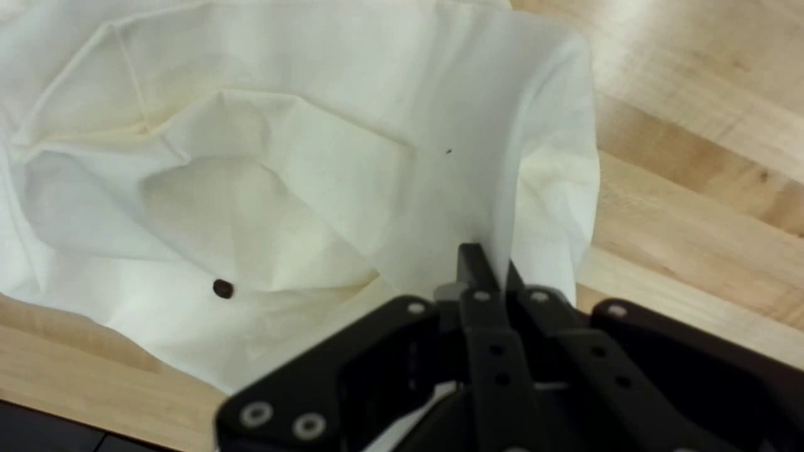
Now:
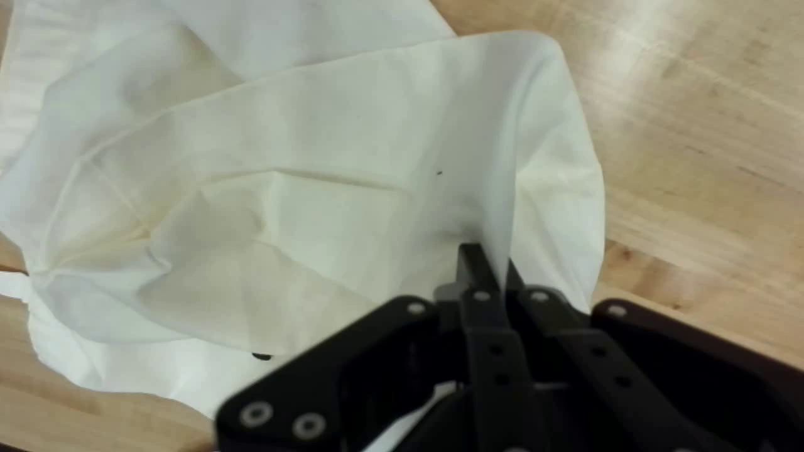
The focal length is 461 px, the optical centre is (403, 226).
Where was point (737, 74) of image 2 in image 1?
out of view
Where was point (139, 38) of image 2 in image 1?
out of view
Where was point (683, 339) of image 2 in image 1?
on the gripper
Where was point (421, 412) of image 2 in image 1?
on the gripper
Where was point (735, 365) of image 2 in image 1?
on the gripper
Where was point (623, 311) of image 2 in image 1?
on the gripper
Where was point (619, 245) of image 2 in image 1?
[758, 166]
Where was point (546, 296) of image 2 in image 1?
on the gripper
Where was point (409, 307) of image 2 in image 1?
on the gripper
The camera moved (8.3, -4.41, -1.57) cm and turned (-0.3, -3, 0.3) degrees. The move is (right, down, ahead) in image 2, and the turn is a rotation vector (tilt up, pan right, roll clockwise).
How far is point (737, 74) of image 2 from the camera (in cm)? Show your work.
In image 1: out of view, so can't triangulate
Estimated depth ≈ 20.0 cm
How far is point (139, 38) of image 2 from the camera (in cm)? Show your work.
In image 1: out of view, so can't triangulate
Estimated depth ≈ 21.0 cm
